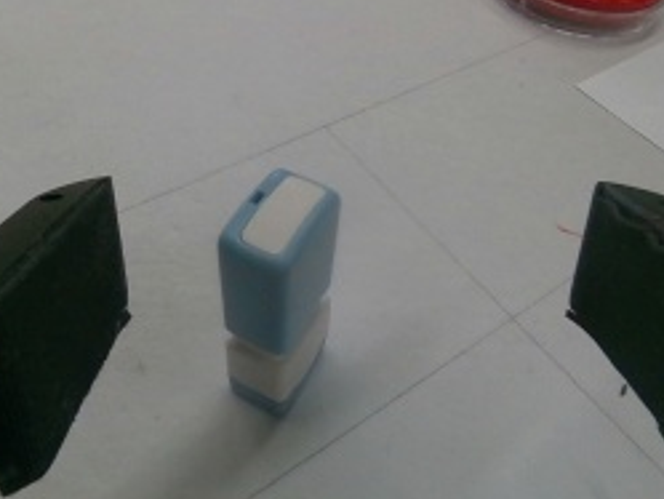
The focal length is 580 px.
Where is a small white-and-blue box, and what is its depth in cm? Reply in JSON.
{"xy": [278, 233], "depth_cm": 9.9}
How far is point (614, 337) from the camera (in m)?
0.09
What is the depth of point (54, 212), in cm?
8.6
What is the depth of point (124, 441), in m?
0.14
